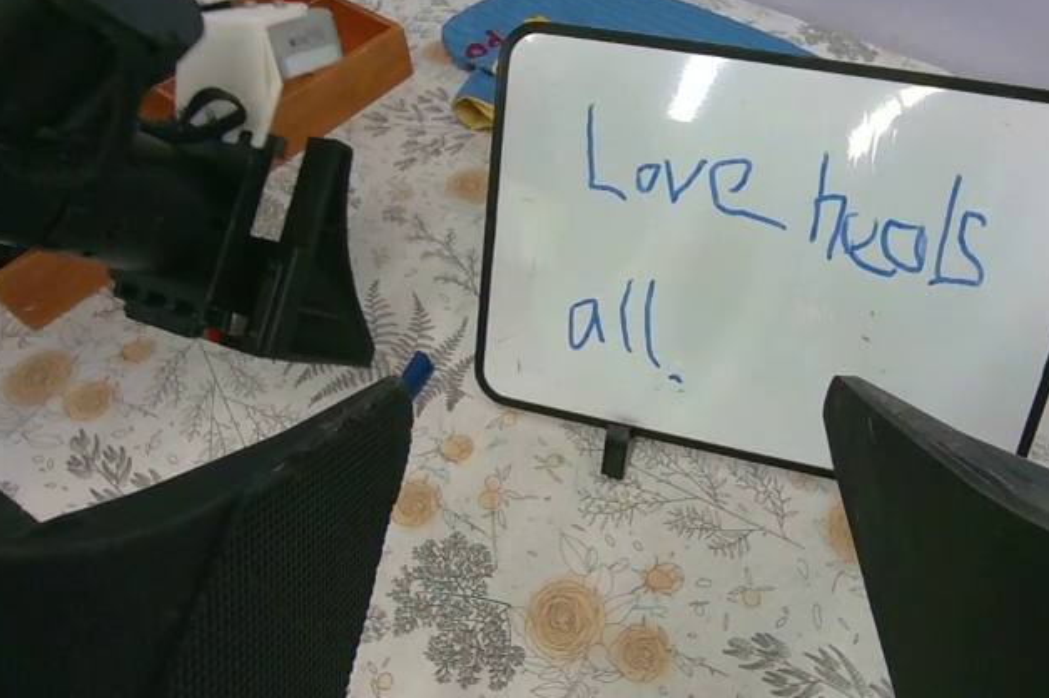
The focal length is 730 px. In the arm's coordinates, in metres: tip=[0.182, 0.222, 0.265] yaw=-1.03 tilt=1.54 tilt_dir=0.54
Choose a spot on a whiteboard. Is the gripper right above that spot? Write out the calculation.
Whiteboard: at (777, 221)
Spot straight below the gripper: (613, 667)
Gap right in the image: about 0.078 m
Gap up in the image: about 0.175 m
Image right, in the arm's axes = (cos(yaw), sin(yaw)) = (cos(-1.03), sin(-1.03)) = (0.515, -0.857)
Image up, in the arm's axes = (-sin(yaw), cos(yaw)) = (0.857, 0.515)
Move = gap right * image right + gap up * image up = 0.078 * (0.515, -0.857) + 0.175 * (0.857, 0.515) = (0.190, 0.023) m
Target = tip + move = (0.182, 0.222) + (0.190, 0.023) = (0.372, 0.245) m
Distance to move = sqrt(0.190^2 + 0.023^2) = 0.191 m
Lined up (within 0.02 m)? 0.191 >= 0.02, so no
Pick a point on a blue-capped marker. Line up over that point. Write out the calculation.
Blue-capped marker: at (423, 371)
Spot straight below the gripper: (613, 667)
Gap right in the image: about -0.120 m
Gap up in the image: about 0.164 m
Image right, in the arm's axes = (cos(yaw), sin(yaw)) = (cos(-1.03), sin(-1.03)) = (0.515, -0.857)
Image up, in the arm's axes = (-sin(yaw), cos(yaw)) = (0.857, 0.515)
Move = gap right * image right + gap up * image up = -0.120 * (0.515, -0.857) + 0.164 * (0.857, 0.515) = (0.079, 0.187) m
Target = tip + move = (0.182, 0.222) + (0.079, 0.187) = (0.261, 0.409) m
Distance to move = sqrt(0.079^2 + 0.187^2) = 0.203 m
Lined up before moving (within 0.02 m)? 0.203 >= 0.02, so no
